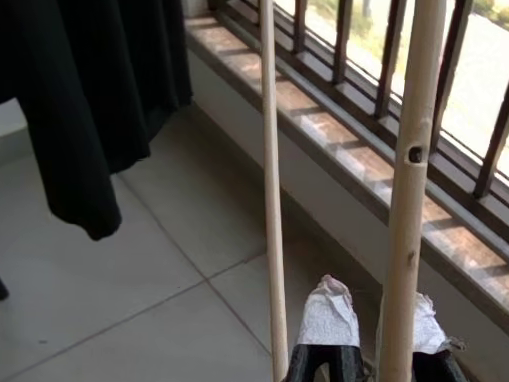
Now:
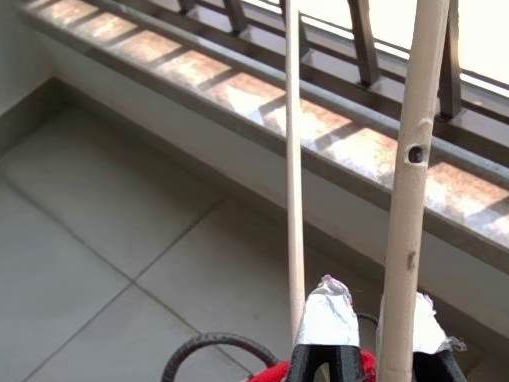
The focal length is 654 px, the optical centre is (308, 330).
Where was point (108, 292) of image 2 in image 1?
[182, 283]
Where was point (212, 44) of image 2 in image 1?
[348, 115]
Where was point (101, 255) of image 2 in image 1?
[182, 248]
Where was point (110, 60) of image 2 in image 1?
[250, 94]
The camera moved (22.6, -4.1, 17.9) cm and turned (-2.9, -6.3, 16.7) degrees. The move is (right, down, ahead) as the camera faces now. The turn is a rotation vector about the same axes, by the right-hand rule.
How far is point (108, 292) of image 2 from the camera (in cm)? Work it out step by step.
Match in image 1: (182, 283)
Lens distortion: small
Corrected for the turn = (182, 283) rotated by (2.9, 6.3, -16.7) degrees = (241, 279)
Parallax in x = 241 - 108 = 133 px
Pixels from centre = 241 - 308 = -67 px
Depth = (focal length * move right - pixels from centre * move ahead) / parallax = (654 * 22.6 - (-67) * 17.9) / 133 = (14780.4 - (-1199.3)) / 133 = 15979.7 / 133 = 120.1 cm
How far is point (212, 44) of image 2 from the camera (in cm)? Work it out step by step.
Match in image 1: (348, 115)
Lens distortion: small
Corrected for the turn = (348, 115) rotated by (2.9, 6.3, -16.7) degrees = (351, 63)
Parallax in x = 351 - 212 = 139 px
Pixels from centre = 351 - 308 = 43 px
Depth = (focal length * move right - pixels from centre * move ahead) / parallax = (654 * 22.6 - 43 * 17.9) / 139 = (14780.4 - 769.7) / 139 = 14010.7 / 139 = 100.8 cm
